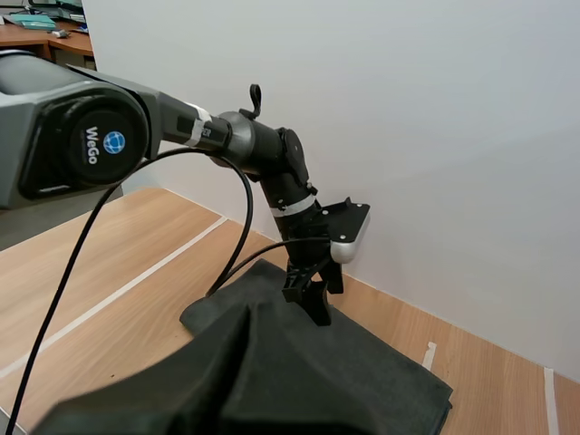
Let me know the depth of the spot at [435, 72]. 422 mm.
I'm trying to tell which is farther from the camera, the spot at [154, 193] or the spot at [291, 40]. The spot at [154, 193].
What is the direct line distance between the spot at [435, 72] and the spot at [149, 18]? 481 mm.
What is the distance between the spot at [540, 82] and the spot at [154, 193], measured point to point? 703 mm.
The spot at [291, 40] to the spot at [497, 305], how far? 490 mm.
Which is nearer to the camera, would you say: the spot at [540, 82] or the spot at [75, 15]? The spot at [540, 82].
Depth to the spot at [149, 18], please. 593 mm.
